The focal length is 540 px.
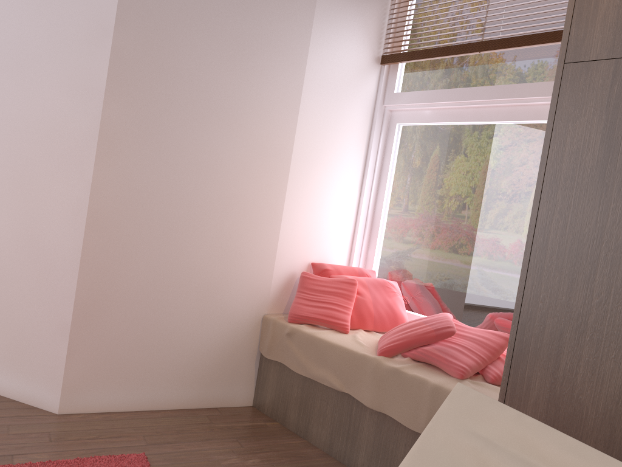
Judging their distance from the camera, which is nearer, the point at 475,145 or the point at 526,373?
the point at 526,373

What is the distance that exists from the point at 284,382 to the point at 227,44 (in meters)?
1.78

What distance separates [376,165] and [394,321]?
101 centimetres

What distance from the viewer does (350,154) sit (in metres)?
3.29

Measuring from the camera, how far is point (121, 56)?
8.22ft

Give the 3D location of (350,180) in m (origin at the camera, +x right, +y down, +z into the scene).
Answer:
(0.25, -0.33, 3.33)

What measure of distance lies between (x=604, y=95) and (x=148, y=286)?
2.12 meters

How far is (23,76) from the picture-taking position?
104 inches

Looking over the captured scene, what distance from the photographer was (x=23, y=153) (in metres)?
2.63

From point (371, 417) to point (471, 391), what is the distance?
1175 millimetres

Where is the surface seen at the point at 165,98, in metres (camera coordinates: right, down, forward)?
(-0.71, -0.66, 2.62)

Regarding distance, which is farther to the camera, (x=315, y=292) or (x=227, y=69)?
(x=315, y=292)

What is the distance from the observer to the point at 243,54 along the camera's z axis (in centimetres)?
279

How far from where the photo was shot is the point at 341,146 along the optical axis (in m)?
3.23

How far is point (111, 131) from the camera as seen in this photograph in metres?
2.52

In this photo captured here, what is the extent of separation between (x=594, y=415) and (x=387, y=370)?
2.74 feet

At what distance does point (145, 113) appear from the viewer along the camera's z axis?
2.59 m

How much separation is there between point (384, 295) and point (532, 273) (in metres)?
1.21

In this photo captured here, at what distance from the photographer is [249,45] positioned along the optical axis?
2.80m

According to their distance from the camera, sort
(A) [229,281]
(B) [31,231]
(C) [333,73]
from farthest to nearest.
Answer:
(C) [333,73]
(A) [229,281]
(B) [31,231]

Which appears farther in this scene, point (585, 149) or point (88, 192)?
point (88, 192)

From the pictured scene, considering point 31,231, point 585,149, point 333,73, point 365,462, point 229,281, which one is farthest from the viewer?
point 333,73

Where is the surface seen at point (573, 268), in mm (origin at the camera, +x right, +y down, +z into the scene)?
(894, 119, 1838)
